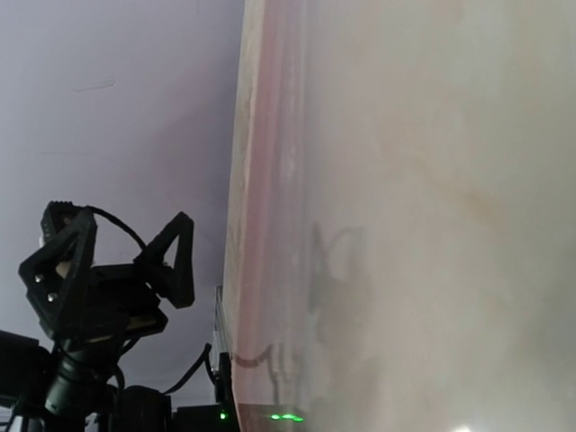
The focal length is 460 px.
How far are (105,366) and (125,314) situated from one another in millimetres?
58

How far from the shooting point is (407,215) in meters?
0.148

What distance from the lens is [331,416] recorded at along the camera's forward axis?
0.214 metres

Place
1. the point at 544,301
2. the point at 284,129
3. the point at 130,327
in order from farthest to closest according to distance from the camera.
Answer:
1. the point at 130,327
2. the point at 284,129
3. the point at 544,301

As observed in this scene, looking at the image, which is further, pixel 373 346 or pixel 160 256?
pixel 160 256

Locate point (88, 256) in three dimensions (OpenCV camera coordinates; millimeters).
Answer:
(-132, 28, 298)

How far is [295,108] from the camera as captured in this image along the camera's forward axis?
272 millimetres

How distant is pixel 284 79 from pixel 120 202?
356 mm

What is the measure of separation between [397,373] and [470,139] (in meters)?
0.085

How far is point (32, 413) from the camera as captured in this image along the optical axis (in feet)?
1.185

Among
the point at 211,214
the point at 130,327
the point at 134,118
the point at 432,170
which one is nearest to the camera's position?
the point at 432,170

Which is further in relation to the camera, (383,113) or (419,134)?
(383,113)

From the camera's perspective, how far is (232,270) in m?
0.526

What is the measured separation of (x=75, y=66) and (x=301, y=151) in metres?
0.360

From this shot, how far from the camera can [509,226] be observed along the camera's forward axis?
0.101 m

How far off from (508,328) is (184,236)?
1.028 ft

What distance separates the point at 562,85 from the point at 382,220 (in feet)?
0.291

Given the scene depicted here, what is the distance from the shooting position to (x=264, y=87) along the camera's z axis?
0.355 metres

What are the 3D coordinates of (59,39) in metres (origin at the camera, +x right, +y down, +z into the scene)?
(-0.250, -0.199, 0.465)

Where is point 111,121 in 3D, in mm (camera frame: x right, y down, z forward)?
(-205, -112, 522)

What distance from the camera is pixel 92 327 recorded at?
31.5 cm

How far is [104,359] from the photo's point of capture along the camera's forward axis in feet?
1.161

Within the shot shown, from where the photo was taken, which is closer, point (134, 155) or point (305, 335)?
point (305, 335)
